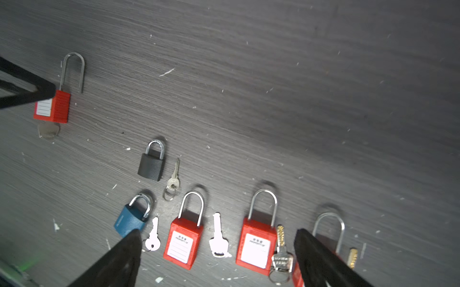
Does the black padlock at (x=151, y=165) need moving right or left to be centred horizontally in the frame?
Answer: right
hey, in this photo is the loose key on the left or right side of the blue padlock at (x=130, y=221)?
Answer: right
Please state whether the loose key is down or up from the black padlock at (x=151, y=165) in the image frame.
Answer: down
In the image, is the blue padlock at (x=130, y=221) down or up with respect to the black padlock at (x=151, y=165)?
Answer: down
